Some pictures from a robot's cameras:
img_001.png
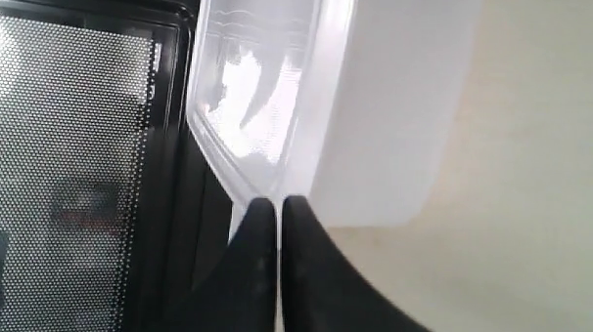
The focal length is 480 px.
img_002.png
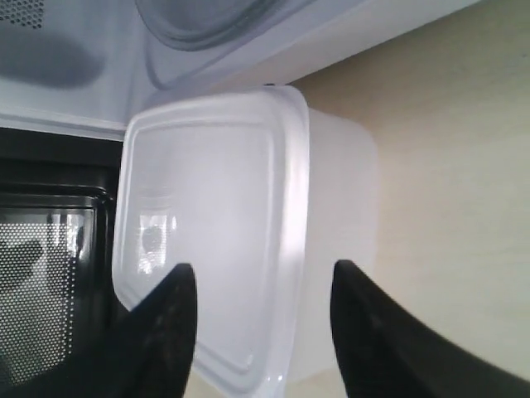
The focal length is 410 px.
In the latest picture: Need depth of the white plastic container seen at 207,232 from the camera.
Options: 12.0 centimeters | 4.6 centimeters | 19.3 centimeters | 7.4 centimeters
19.3 centimeters
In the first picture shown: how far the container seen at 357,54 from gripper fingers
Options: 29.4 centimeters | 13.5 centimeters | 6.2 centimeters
6.2 centimeters
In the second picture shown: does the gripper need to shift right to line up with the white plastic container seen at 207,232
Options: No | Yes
No
